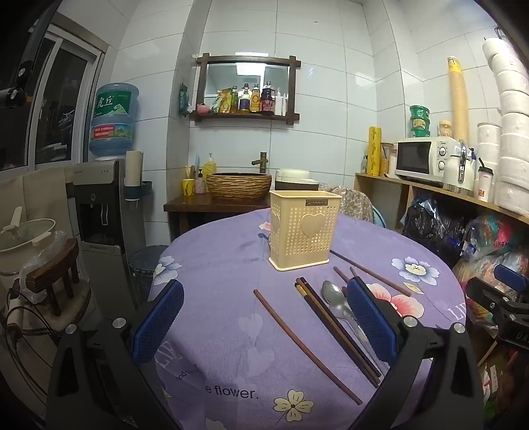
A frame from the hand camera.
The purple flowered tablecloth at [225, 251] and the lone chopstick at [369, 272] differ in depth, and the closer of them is the lone chopstick.
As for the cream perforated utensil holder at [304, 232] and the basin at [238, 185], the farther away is the basin.
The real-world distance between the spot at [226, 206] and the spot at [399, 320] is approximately 38.6 in.
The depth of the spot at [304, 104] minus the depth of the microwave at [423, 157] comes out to 18.9 in.
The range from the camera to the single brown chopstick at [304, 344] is 8.8 in.
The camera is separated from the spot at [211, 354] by 7.8 in.
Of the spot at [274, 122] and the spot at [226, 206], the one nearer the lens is the spot at [226, 206].
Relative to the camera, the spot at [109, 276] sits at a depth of 32.3 in.
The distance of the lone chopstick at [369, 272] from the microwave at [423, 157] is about 35.6 in.
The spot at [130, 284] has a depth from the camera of 33.7 in.
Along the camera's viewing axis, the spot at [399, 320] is 2.4 in out.
